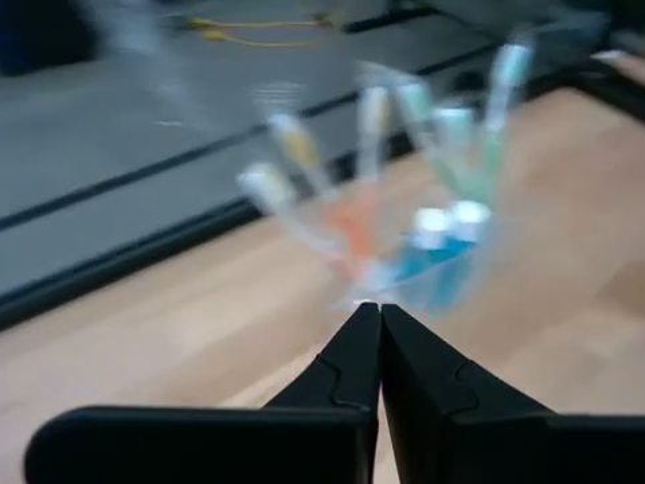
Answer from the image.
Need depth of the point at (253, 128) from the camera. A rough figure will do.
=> 81 inches.
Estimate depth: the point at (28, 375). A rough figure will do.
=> 13 inches.
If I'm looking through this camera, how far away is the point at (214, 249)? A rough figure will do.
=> 16 inches.
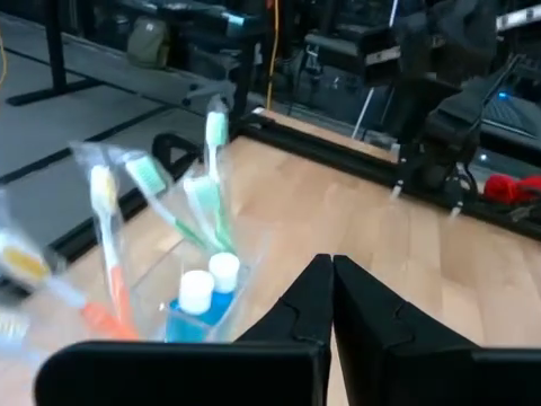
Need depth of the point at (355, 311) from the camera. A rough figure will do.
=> 3 inches.
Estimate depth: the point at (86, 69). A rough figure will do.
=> 129 inches.
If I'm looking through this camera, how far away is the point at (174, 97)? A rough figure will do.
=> 125 inches.
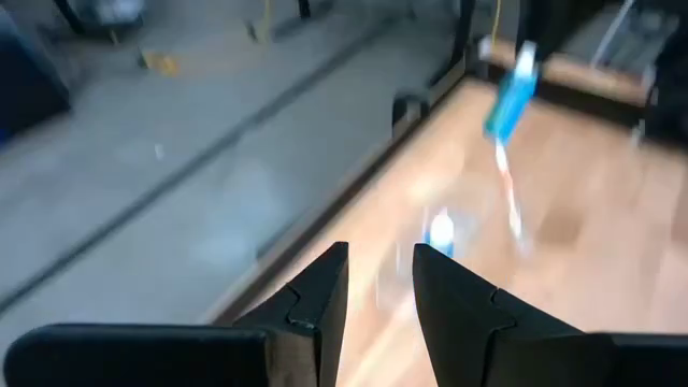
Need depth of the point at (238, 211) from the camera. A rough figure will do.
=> 65 inches.
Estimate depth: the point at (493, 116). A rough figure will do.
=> 15 inches.
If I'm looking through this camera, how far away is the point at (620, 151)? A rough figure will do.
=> 22 inches.
